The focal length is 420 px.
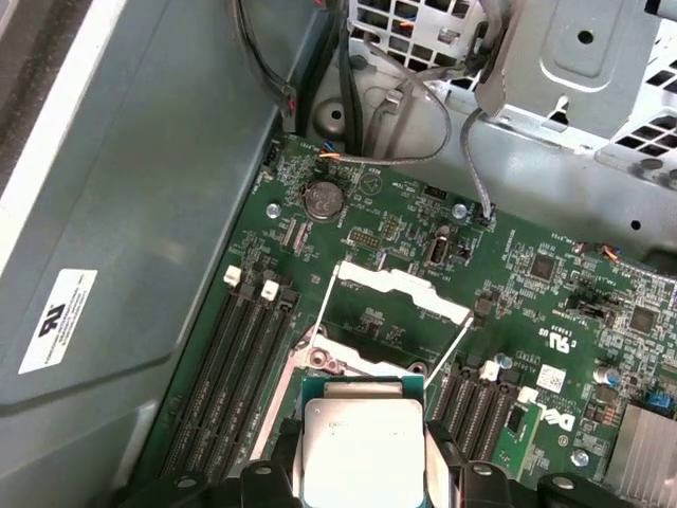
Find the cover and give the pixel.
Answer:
(397, 284)

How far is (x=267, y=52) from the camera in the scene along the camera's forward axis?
19.0cm

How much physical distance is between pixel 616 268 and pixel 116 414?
0.840 feet

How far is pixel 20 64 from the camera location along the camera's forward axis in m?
0.079

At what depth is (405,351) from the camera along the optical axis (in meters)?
0.220

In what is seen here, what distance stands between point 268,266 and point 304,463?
0.356ft

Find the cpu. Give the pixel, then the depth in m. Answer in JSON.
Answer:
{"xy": [360, 438], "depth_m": 0.145}

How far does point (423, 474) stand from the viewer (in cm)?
14.4

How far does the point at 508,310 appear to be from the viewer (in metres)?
0.222

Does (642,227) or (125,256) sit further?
(642,227)

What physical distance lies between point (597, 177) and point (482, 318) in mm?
111

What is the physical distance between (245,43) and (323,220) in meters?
0.098

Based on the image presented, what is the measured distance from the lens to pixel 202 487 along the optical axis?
0.100 metres

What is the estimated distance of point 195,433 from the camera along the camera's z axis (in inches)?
8.46

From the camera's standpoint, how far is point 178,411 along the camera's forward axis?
218 mm

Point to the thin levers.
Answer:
(325, 301)

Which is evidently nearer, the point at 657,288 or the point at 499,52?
the point at 499,52

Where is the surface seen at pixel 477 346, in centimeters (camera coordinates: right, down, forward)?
(7.3, 4.6, 22.0)

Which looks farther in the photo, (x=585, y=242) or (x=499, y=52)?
(x=585, y=242)

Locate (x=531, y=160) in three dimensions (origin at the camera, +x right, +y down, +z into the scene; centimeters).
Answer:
(11.3, -5.8, 24.5)
